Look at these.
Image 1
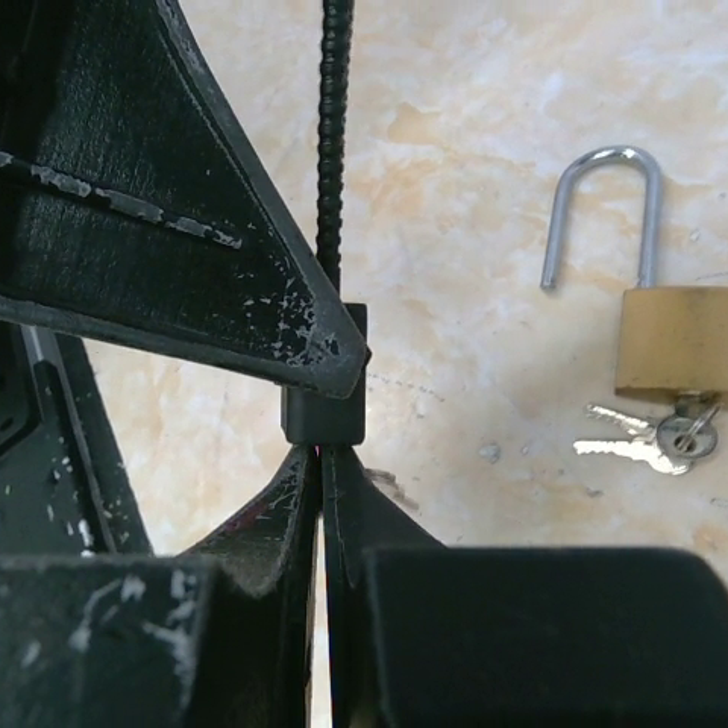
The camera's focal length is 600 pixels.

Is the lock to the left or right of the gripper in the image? right
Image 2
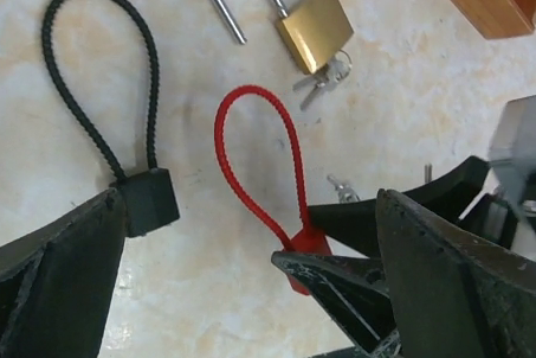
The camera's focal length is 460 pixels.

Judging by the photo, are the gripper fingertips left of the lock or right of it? right
